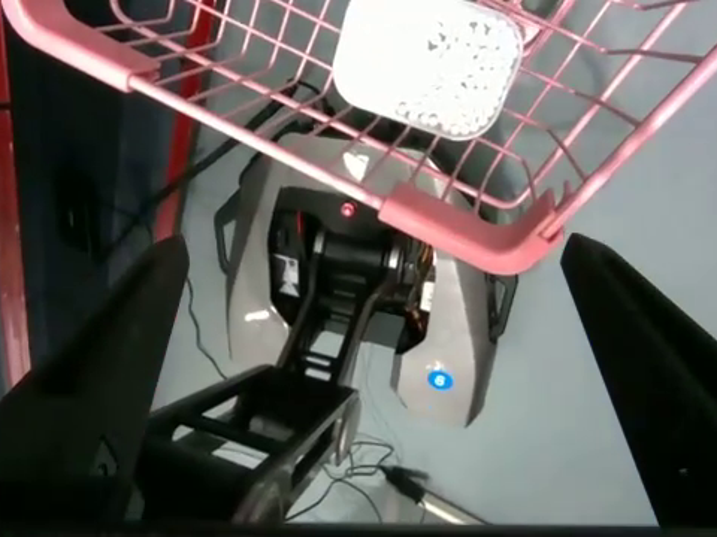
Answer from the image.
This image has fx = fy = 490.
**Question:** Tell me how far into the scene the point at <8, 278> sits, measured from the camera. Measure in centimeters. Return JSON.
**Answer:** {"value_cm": 81.8}

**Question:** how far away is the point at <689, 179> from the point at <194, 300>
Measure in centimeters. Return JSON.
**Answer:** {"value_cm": 123.8}

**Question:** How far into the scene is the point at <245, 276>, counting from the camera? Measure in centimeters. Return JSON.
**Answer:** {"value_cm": 102.6}

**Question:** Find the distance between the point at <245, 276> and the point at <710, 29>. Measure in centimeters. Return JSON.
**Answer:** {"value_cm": 89.0}

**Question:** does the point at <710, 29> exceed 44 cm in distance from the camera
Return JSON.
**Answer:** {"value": true}

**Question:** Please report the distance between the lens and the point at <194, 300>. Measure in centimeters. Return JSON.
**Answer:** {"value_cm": 145.1}

